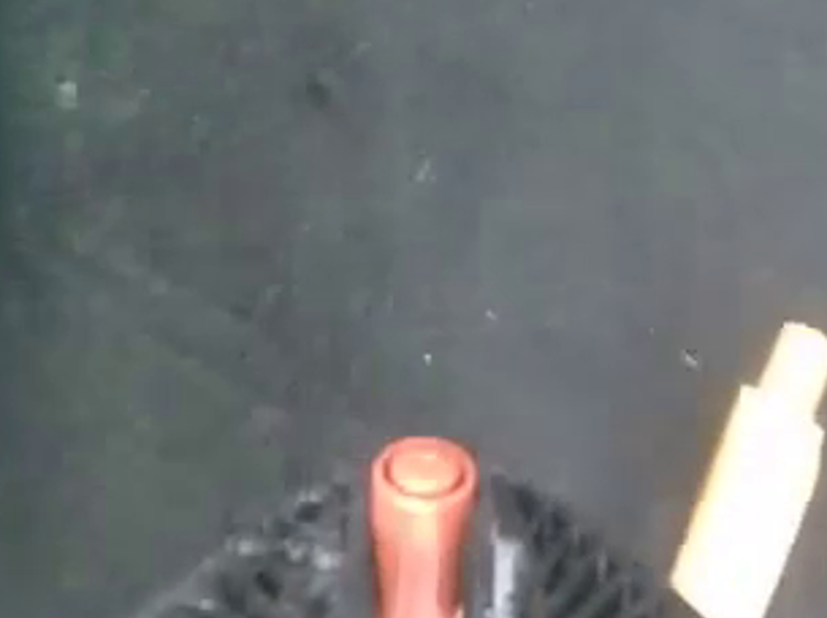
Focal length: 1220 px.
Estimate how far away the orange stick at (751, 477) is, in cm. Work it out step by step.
Real size ≈ 1.6 cm
Edge pixels: (712, 463), (811, 500)
Size in the image = √((811 - 712)² + (500 - 463)²) = 106 px
Distance from the camera = focal length · real size / size in the image = 1220 · 1.6 / 106 = 18.4 cm
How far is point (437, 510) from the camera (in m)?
0.125
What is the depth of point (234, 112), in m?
0.160
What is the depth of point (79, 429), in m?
0.172
